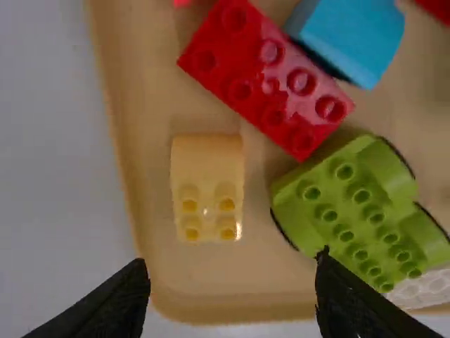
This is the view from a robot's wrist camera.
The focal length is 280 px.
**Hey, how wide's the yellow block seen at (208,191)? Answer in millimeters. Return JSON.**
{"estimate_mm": 34}

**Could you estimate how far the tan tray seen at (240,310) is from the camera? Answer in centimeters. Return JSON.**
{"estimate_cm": 18.5}

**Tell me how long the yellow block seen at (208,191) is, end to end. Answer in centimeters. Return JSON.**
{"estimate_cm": 5.3}

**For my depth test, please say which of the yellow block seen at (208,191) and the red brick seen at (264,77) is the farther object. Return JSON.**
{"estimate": "yellow block"}

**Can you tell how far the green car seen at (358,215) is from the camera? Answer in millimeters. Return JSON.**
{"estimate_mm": 130}

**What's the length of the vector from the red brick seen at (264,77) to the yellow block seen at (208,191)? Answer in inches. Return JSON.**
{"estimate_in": 2.2}

